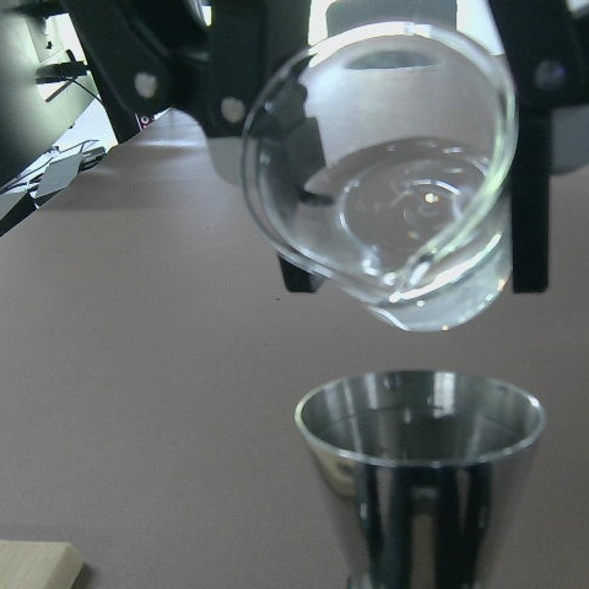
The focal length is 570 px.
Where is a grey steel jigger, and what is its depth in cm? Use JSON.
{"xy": [423, 453], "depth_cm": 14.3}
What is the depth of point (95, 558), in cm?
27.7
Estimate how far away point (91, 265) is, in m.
0.54
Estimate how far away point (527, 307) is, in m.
0.41
